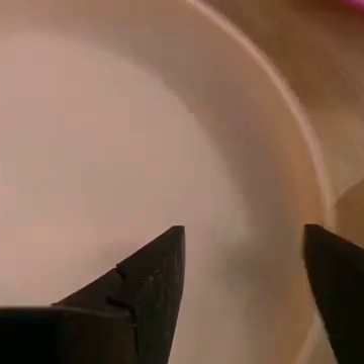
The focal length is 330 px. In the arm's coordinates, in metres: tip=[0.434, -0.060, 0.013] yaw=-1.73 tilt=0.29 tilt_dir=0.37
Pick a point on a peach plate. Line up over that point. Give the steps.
Peach plate: at (39, 152)
Where the gripper would land: (251, 226)
Error right in the picture ≈ -0.085 m
Error up in the picture ≈ 0.027 m
Picture right, in the arm's axes = (cos(yaw), sin(yaw)) = (cos(-1.73), sin(-1.73)) = (-0.159, -0.987)
Picture up, in the arm's axes = (-sin(yaw), cos(yaw)) = (0.987, -0.159)
Move = error right × picture right + error up × picture up = -0.085 × (-0.159, -0.987) + 0.027 × (0.987, -0.159) = (0.040, 0.080) m
Goal = tip + move = (0.434, -0.060) + (0.040, 0.080) = (0.474, 0.020) m
Distance to move = √(0.040² + 0.080²) = 0.089 m
Lined up before moving (within 0.02 m)? 0.089 ≥ 0.02, so no
